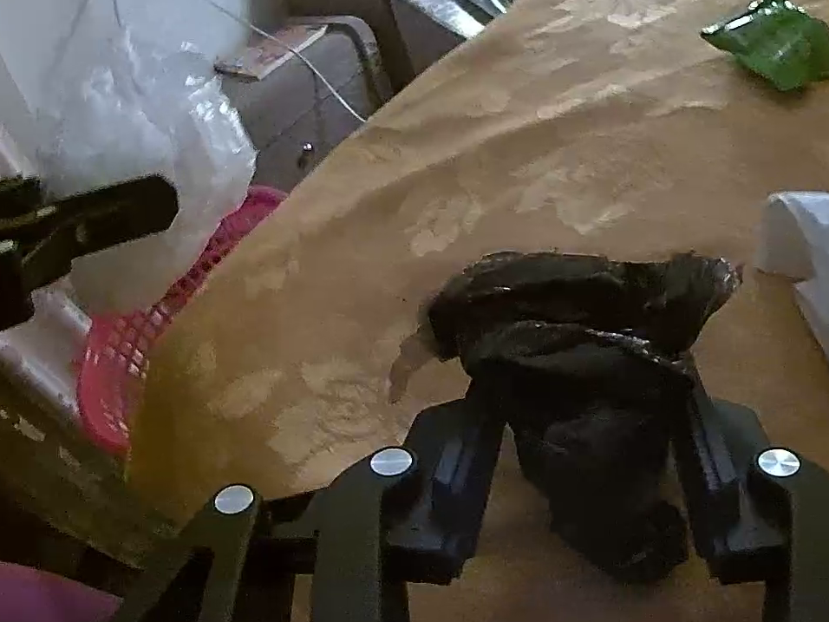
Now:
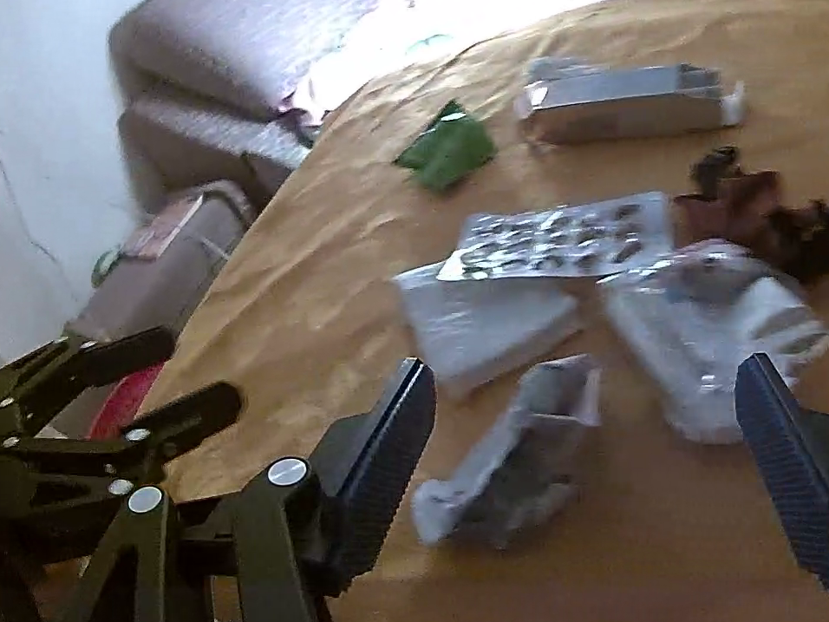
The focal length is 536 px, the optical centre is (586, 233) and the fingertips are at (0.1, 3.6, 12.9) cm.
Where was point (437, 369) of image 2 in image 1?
out of view
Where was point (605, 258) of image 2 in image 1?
out of view
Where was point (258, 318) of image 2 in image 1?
[458, 186]
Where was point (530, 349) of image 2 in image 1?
out of view
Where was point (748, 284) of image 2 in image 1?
out of view
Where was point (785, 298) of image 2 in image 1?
out of view
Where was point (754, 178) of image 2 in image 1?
out of view
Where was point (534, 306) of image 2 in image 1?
out of view
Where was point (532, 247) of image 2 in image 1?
out of view
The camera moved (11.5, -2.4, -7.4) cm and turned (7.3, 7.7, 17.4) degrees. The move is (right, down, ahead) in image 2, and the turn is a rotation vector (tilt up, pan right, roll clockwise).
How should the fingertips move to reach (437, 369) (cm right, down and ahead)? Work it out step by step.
Match in image 1: out of view, so can't triangulate
Depth ≈ 18.7 cm
Right of the camera ≈ -5.5 cm
Down from the camera ≈ 5.0 cm
Offset = (right, down, depth) - fingertips = (-5.5, 5.0, 18.7) - (0.1, 3.6, 12.9) = (-5.6, 1.4, 5.8) cm
Would the fingertips close on that exact spot? no
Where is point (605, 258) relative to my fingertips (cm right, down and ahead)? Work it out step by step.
Match in image 1: out of view, so can't triangulate
Depth ≈ 21.0 cm
Right of the camera = (x - centre x) · depth / focal length = (605 - 586) · 21.0 / 536 = 0.7 cm
Down from the camera = (y - centre y) · depth / focal length = (258 - 233) · 21.0 / 536 = 1.0 cm
Offset = (right, down, depth) - fingertips = (0.7, 1.0, 21.0) - (0.1, 3.6, 12.9) = (0.6, -2.6, 8.1) cm
Would the fingertips close on that exact spot? no
